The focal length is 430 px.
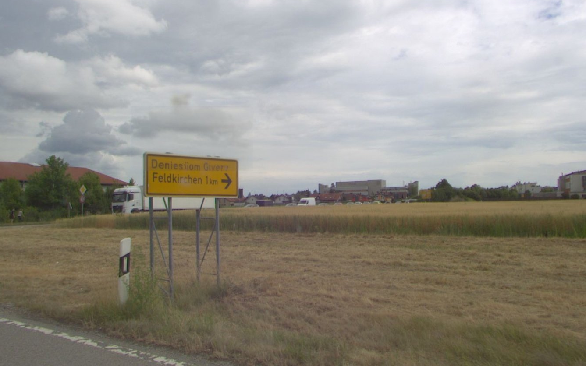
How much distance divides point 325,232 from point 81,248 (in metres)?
11.2

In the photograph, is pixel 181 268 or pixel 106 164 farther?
pixel 181 268

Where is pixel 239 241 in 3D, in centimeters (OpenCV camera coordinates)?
(-224, 232, 1786)

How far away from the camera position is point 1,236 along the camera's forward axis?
2120cm

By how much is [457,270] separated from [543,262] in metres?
2.51

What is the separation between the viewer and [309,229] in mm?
21679

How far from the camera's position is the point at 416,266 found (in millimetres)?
10498

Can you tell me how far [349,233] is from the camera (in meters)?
19.6

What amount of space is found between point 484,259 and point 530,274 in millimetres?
1724

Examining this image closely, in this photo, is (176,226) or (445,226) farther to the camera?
(176,226)

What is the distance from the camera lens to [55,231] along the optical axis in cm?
2479

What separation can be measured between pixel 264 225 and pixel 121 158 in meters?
16.6

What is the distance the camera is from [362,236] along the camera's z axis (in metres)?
18.8

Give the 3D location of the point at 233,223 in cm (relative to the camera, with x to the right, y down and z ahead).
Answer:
(-332, 215, 2385)

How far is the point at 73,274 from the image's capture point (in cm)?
981

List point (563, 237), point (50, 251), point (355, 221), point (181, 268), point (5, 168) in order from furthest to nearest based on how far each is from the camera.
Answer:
point (5, 168) > point (355, 221) > point (563, 237) > point (50, 251) > point (181, 268)

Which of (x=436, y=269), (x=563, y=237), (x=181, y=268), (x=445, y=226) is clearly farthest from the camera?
(x=445, y=226)

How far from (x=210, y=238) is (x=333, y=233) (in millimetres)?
5779

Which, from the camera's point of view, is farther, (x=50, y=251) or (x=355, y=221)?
(x=355, y=221)

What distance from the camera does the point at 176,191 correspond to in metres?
6.99

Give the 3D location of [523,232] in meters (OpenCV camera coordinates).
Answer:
(9.46, 1.95, 17.83)

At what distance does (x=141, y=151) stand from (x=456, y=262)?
26.5ft

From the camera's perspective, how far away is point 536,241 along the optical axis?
15744mm
